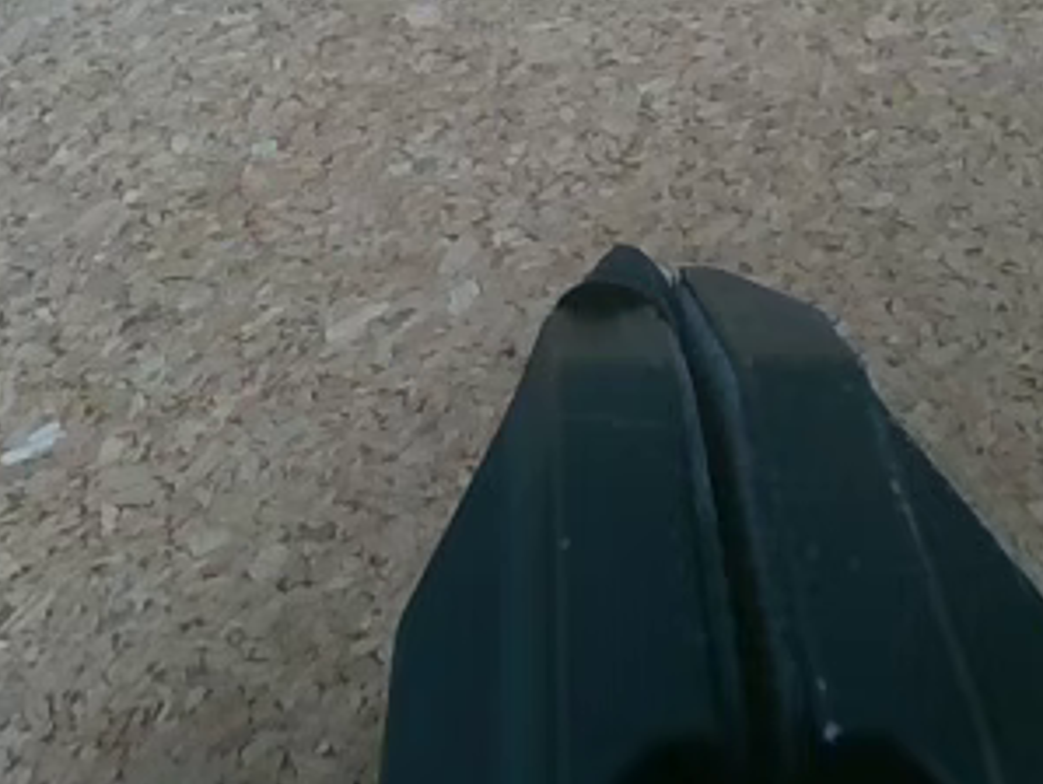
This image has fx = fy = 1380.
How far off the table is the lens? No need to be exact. It's 9 centimeters up.
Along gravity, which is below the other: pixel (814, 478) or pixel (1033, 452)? It's pixel (1033, 452).
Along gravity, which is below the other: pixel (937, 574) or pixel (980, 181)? It's pixel (980, 181).
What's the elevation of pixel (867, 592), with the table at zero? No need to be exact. Its height is 3 centimeters.
